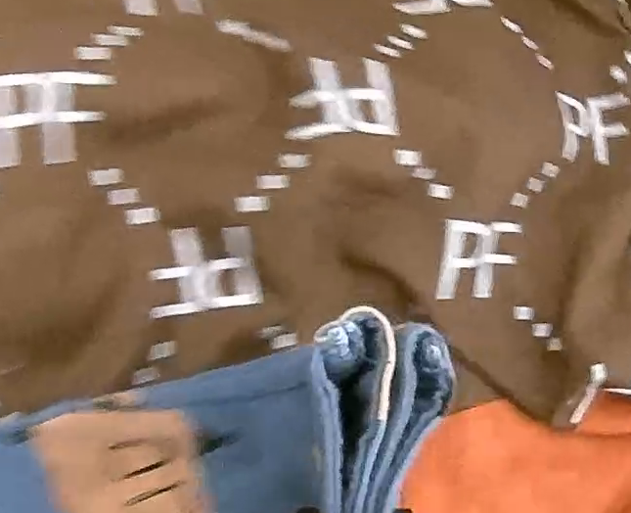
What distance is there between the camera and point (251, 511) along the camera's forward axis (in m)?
0.195

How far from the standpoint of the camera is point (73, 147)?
0.194 metres

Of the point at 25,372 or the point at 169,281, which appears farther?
the point at 169,281

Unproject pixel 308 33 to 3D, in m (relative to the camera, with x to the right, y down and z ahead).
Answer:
(-0.003, -0.072, 0.228)

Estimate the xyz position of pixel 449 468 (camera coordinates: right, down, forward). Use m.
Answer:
(0.044, 0.069, 0.226)

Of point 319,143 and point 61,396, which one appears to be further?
point 319,143

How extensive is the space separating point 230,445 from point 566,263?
5.02 inches

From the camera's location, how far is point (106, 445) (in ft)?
0.606

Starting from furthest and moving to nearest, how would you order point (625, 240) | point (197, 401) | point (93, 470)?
point (625, 240)
point (197, 401)
point (93, 470)

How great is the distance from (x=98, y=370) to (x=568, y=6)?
8.21 inches

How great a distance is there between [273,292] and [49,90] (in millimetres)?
90

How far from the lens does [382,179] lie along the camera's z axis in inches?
8.69

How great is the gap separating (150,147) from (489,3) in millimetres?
132

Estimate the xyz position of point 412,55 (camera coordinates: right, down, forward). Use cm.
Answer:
(3.1, -6.7, 23.4)

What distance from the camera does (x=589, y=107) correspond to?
251 mm

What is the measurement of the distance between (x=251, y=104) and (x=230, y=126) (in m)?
0.010

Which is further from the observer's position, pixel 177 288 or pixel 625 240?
pixel 625 240

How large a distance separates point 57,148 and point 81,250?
2.9 cm

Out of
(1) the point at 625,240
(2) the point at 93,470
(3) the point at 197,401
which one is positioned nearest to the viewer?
(2) the point at 93,470

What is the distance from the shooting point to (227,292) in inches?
8.61

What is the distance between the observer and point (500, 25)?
0.808 ft

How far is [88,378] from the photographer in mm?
195

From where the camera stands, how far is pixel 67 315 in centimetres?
19.3
